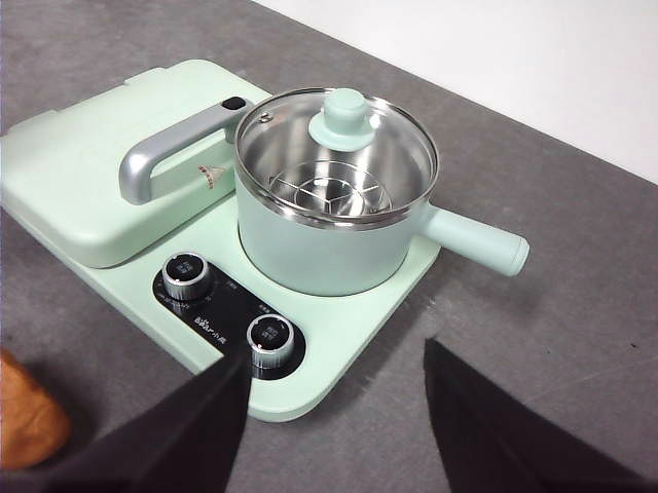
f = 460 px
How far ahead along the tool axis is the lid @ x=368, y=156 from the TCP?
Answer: 298 mm
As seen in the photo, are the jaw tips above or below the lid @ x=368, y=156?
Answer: below
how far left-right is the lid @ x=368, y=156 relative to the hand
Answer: 27 mm to the right
